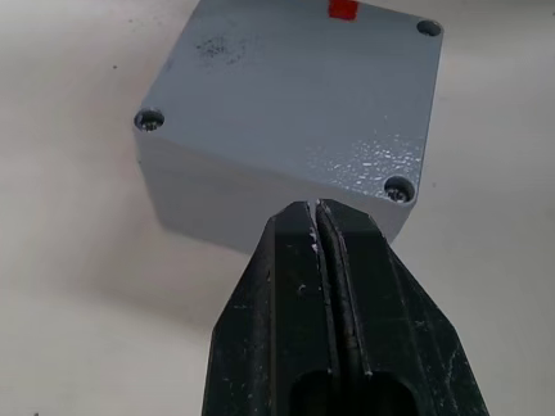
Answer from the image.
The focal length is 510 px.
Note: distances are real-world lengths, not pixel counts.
The spot at (235, 194) and the spot at (197, 129) sit about 0.022 metres from each other.
The spot at (183, 202) and the spot at (411, 86) sit about 0.076 metres from each other.
The spot at (406, 107) and the spot at (289, 94) sit about 0.033 metres from each other.
In camera coordinates, the spot at (289, 94) has a depth of 0.140 metres.
Looking through the camera, the spot at (406, 107) is about 0.141 metres away.
The range from the camera to the spot at (197, 129) is 0.131 metres.
